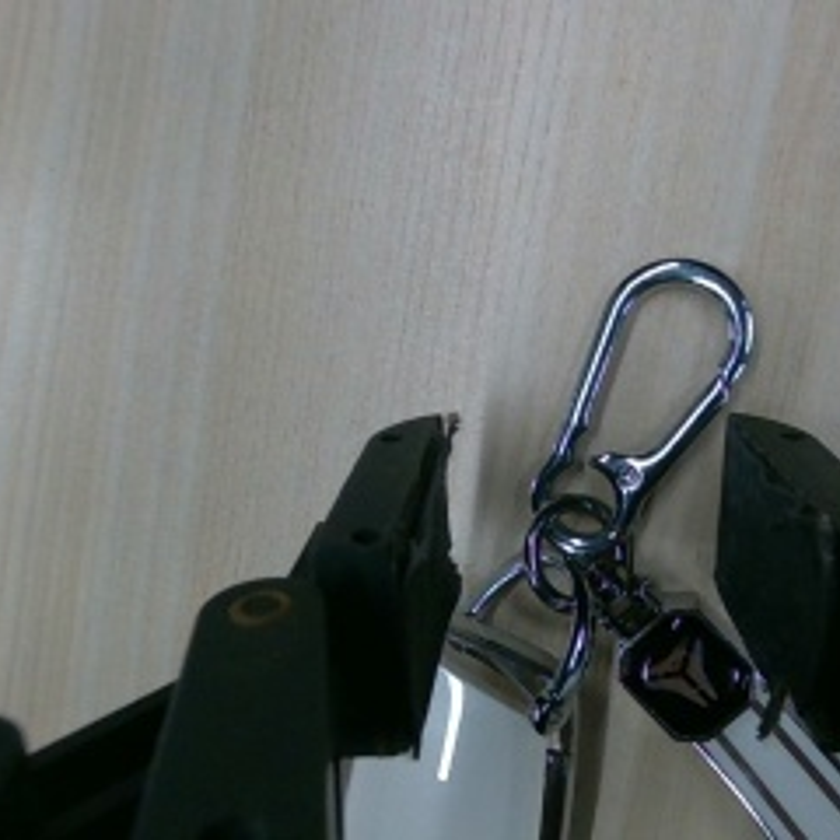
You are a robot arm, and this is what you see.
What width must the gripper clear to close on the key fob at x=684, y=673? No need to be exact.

Roughly 2 centimetres.

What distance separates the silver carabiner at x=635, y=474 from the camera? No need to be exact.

Roughly 11 centimetres.

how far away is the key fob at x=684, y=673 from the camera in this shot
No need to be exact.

It's 11 centimetres away.

